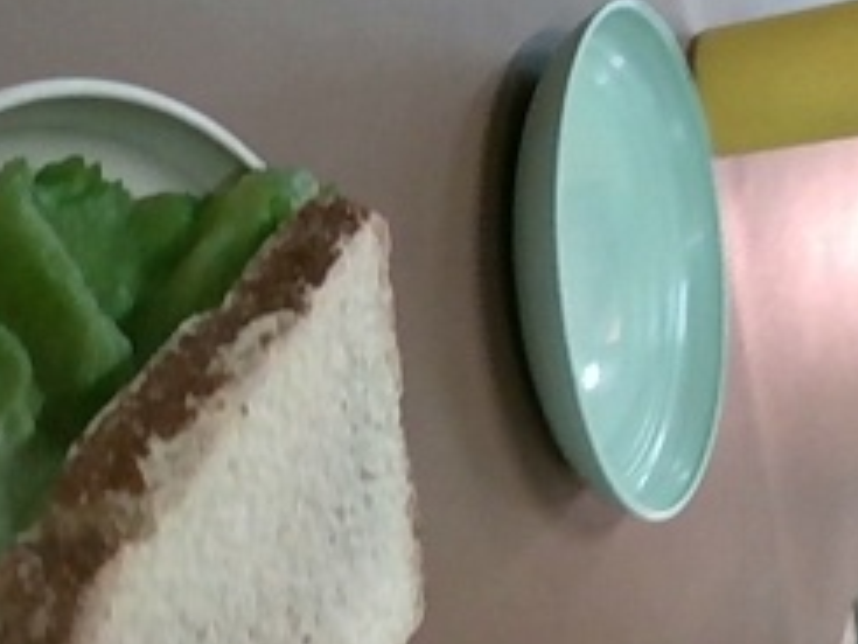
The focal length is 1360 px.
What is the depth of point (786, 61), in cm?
62.0
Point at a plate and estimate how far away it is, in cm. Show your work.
Pixel: (621, 250)
Opposite edges: (596, 14), (642, 516)
Span in the image = √((642 − 596)² + (516 − 14)²) = 504 px
Actual span ≈ 19.4 cm
Depth = focal length × actual span / span in the image = 1360 × 19.4 / 504 = 52.3 cm
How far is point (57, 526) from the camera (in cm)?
20.5
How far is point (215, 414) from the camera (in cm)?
23.0
